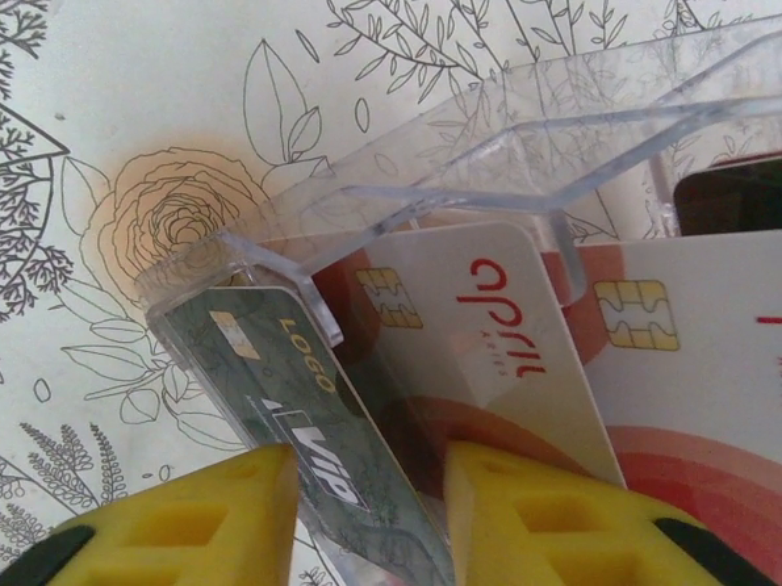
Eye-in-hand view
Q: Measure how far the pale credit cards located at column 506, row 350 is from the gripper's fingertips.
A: Approx. 41 mm
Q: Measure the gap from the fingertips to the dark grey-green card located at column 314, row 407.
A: Approx. 21 mm
